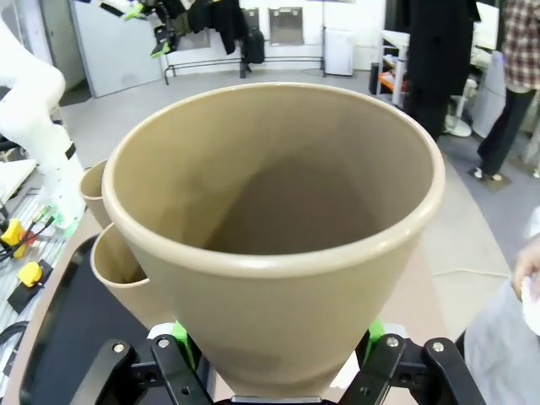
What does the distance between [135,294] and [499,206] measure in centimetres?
224.0

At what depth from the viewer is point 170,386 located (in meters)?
0.079

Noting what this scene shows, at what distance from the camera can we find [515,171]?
6.508 feet

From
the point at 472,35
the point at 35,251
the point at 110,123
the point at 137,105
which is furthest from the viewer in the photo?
the point at 137,105

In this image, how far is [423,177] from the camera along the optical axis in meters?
0.072

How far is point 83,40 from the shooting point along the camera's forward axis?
297.0 cm

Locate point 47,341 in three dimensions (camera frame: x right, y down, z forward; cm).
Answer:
(-31.4, 17.8, 32.0)

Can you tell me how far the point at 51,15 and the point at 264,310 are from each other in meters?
5.487

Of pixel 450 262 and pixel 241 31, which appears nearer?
pixel 450 262

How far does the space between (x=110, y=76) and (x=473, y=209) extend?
14.074 feet

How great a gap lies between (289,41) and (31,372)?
13.288 feet

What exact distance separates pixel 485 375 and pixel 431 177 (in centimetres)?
59.0

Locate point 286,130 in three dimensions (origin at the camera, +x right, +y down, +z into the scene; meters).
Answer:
(0.005, -0.031, 0.109)

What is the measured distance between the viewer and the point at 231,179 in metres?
0.118

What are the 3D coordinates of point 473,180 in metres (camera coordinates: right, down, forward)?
(1.482, -0.244, 1.903)

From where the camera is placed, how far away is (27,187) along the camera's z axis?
84.8cm

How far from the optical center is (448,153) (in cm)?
214.8

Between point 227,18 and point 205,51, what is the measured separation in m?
0.646

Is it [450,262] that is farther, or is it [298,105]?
[450,262]

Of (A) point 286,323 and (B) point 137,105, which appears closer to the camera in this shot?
(A) point 286,323

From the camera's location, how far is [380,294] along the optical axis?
2.69 inches

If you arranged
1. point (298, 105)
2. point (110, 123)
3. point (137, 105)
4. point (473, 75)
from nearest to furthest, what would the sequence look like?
point (298, 105) < point (473, 75) < point (110, 123) < point (137, 105)

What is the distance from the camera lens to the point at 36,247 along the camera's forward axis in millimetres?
646
